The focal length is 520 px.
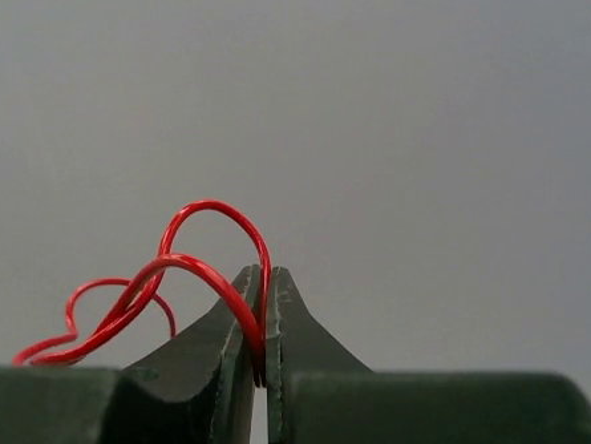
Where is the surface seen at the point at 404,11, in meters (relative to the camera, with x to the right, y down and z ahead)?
(0.104, -0.200, 0.493)

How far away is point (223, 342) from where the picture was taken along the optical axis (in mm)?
90

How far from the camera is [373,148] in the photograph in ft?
1.810

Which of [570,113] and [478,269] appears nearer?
[570,113]

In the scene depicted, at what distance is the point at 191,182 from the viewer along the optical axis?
2.210ft

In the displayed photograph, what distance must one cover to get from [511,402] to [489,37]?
49.6cm

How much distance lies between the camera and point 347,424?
33 mm

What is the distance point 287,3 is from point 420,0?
0.455ft

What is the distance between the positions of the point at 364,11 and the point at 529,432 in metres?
0.528

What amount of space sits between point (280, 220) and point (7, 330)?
26.69 inches

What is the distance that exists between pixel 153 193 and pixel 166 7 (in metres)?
0.241

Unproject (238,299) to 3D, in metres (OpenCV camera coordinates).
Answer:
(-0.012, 0.016, 0.110)

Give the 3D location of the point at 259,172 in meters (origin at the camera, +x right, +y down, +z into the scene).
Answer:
(-0.043, -0.060, 0.624)

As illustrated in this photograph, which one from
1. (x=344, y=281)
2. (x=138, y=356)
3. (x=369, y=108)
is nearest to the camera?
(x=369, y=108)

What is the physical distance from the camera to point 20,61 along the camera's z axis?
72.9cm

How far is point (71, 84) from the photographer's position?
2.308ft

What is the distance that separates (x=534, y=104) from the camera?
47.0 centimetres

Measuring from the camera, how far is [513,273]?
0.536 meters

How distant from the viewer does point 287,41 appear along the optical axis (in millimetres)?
554

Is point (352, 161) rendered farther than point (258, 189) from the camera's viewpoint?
No

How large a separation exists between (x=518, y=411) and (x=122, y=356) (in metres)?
0.915

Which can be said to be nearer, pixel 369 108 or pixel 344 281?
pixel 369 108

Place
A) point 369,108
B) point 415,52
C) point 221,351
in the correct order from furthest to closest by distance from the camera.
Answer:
point 369,108, point 415,52, point 221,351
